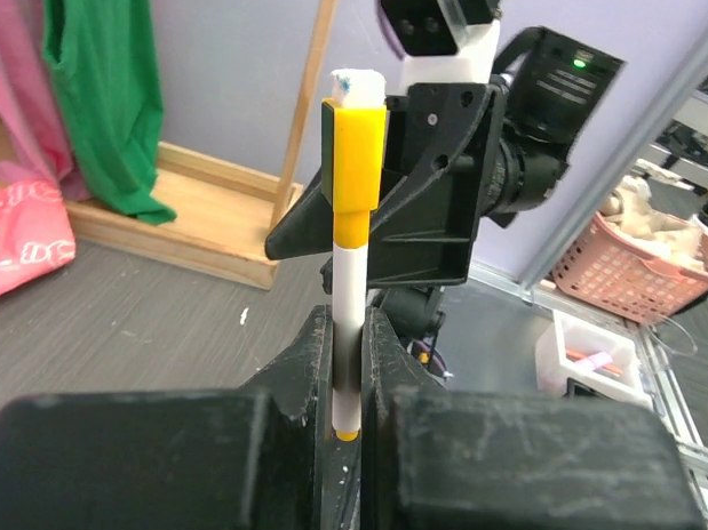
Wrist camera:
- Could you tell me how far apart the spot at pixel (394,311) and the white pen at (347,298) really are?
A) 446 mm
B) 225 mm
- A)
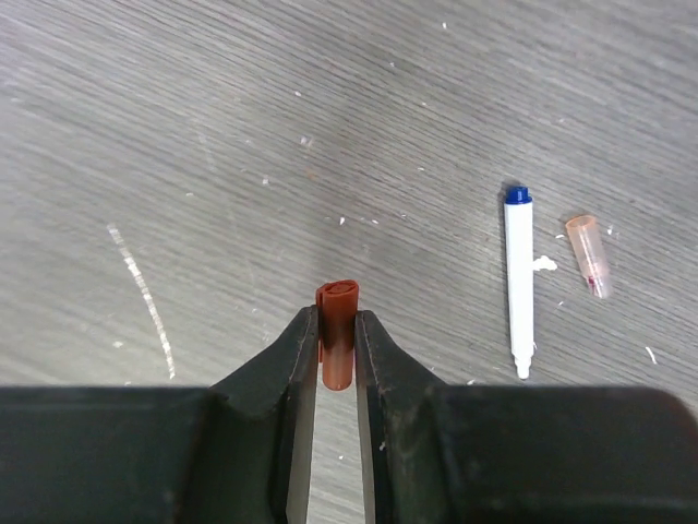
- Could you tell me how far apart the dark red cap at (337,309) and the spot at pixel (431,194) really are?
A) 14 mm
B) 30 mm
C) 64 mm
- C)
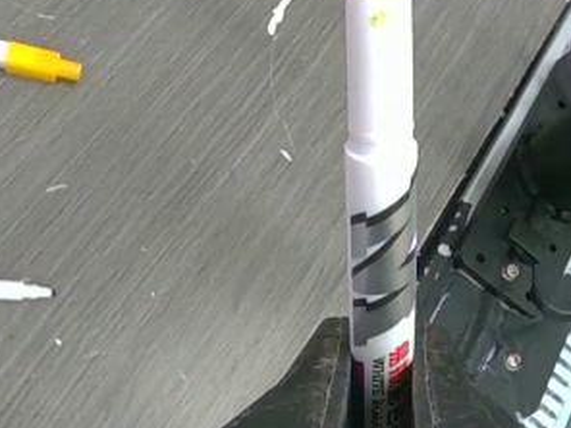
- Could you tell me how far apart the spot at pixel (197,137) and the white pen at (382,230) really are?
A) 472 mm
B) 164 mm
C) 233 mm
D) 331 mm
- D)
